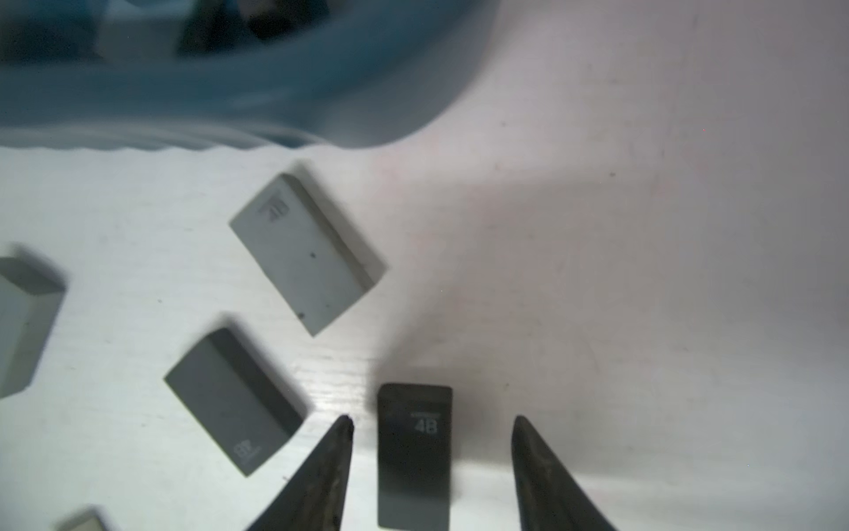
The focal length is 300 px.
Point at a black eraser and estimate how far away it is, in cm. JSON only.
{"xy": [414, 408], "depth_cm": 9.7}
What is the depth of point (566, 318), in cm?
9.9
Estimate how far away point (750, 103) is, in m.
0.087
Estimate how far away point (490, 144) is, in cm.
9.4
